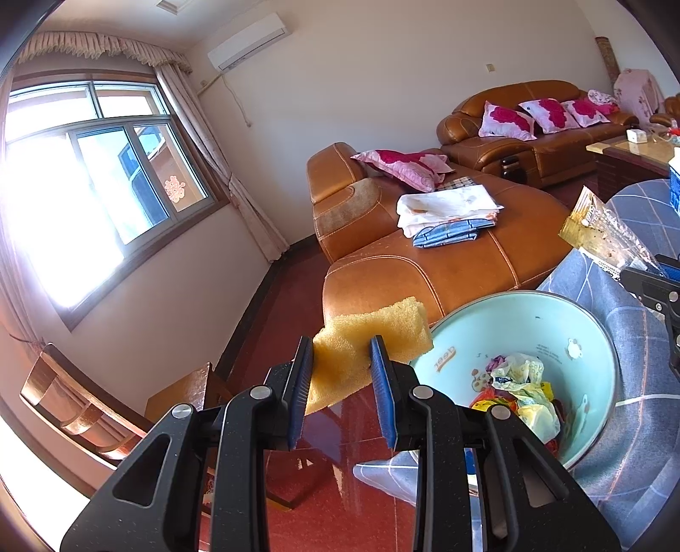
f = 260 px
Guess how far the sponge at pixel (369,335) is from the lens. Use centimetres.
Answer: I'd estimate 12.4 cm.
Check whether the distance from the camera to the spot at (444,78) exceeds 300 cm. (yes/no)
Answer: no
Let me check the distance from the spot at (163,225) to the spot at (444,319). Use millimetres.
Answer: roughly 1792 mm
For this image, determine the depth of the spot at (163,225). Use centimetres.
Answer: 144.1 cm or so.
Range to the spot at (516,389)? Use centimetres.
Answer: Close to 23.2 cm.
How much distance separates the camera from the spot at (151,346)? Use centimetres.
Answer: Maybe 104.4 cm.
